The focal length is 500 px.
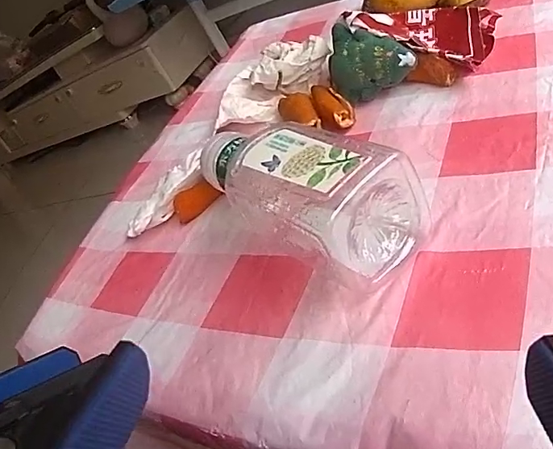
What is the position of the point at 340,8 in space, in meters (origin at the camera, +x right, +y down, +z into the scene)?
(0.069, -0.248, 0.529)

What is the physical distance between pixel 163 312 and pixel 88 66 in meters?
1.731

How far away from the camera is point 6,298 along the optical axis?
1484 mm

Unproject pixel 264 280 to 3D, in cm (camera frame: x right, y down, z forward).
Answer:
(-0.7, 3.1, 27.4)

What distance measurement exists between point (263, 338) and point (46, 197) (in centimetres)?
193.8

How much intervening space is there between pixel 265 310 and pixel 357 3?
0.401 meters

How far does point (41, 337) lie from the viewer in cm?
33.8

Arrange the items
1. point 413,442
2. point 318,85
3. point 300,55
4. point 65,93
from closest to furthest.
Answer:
1. point 413,442
2. point 318,85
3. point 300,55
4. point 65,93

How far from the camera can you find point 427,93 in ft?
1.080

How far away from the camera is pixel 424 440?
0.164 meters

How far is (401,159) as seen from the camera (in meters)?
0.212

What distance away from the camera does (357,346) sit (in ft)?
0.691

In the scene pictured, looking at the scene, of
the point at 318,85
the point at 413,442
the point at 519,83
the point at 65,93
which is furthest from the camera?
the point at 65,93

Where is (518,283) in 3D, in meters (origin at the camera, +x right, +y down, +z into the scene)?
(0.101, 0.026, 0.191)

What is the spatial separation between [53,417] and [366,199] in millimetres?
159

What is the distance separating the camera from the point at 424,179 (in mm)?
269

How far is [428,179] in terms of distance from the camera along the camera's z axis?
0.268m

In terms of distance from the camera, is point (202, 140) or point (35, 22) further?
point (35, 22)

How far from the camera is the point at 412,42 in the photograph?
33.3 centimetres

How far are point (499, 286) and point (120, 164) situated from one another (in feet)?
5.522

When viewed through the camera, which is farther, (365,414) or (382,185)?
(382,185)

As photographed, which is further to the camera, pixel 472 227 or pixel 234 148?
pixel 234 148

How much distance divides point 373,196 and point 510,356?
90 mm
